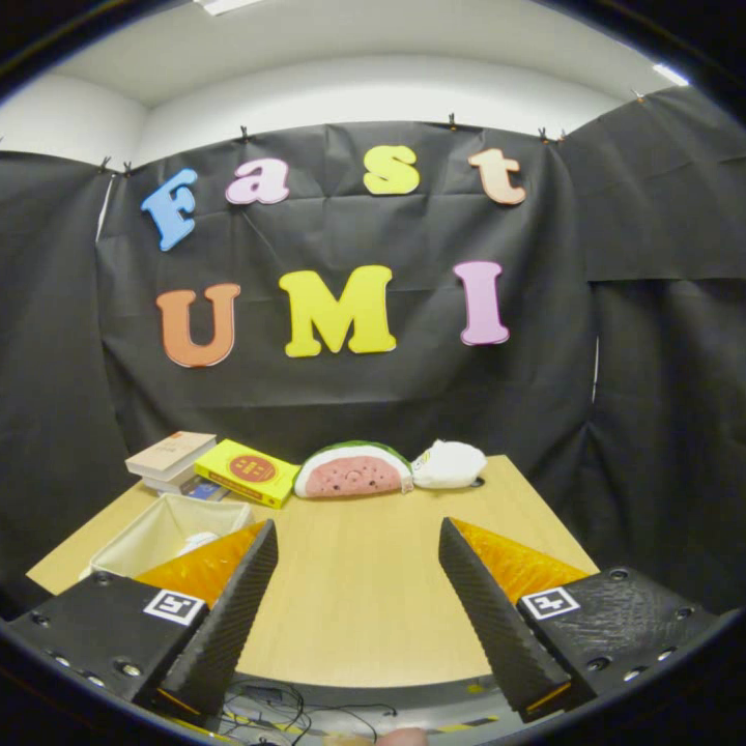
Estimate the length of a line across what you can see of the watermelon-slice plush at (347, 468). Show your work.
Actual size ≈ 28.1 cm
Opposite edges: (298, 472), (410, 464)
Apparent size = sqrt((410 - 298)^2 + (472 - 464)^2) = 112 px
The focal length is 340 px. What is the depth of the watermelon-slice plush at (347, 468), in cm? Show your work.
Depth = focal length * actual size / apparent size = 340 * 28.1 / 112 = 85.3 cm
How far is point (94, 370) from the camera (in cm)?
97.4
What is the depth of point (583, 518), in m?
1.02
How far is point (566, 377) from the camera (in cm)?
103.4
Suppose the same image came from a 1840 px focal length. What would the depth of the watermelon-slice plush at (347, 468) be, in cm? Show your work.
Depth = focal length * actual size / apparent size = 1840 * 28.1 / 112 = 461.6 cm
